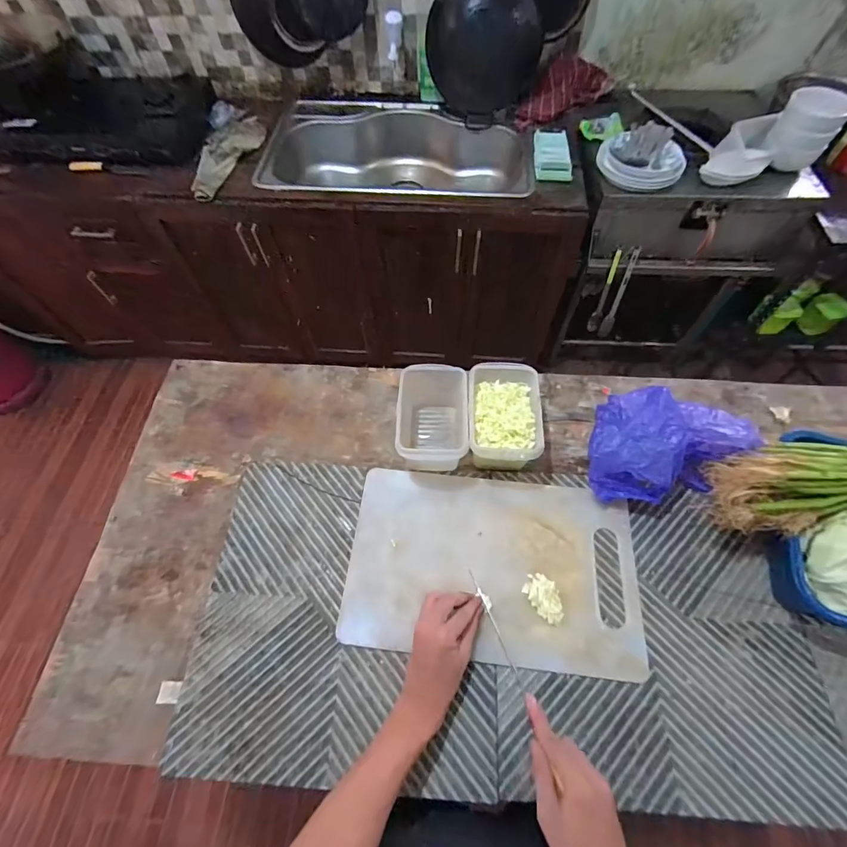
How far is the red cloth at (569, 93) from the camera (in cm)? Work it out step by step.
Edge pixels: (514, 125), (598, 66)
True size ≈ 32.1 cm
Size in the image = √((598 - 514)² + (125 - 66)²) = 103 px
Focal length ≈ 410 px
Distance = focal length × true size / size in the image = 410 × 32.1 / 103 = 127.8 cm
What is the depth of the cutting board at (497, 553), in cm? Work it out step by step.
Edge pixels: (350, 553), (639, 592)
True size ≈ 41.1 cm
Size in the image = √((639 - 350)² + (592 - 553)²) = 292 px
Distance = focal length × true size / size in the image = 410 × 41.1 / 292 = 57.7 cm
